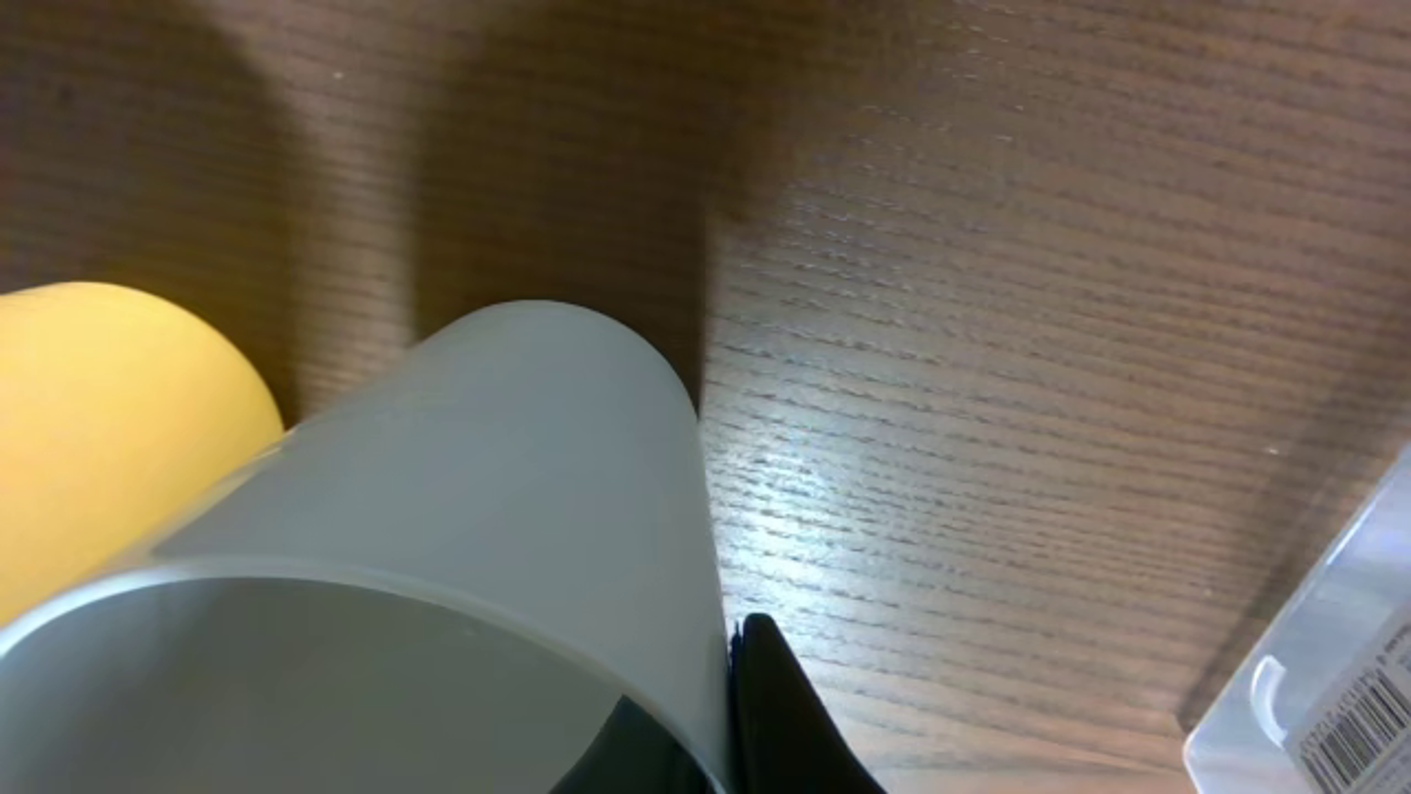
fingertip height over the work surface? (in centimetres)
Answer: 5.4 cm.
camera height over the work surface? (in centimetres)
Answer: 12.0 cm.
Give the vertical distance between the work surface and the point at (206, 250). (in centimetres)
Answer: 0.0 cm.
